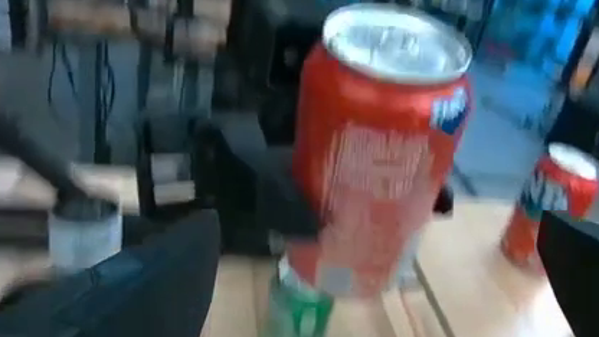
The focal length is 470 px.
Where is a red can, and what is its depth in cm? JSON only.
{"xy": [383, 92], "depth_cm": 15.4}
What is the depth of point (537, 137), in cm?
410.5
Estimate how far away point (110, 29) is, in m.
1.434
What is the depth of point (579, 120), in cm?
352.1
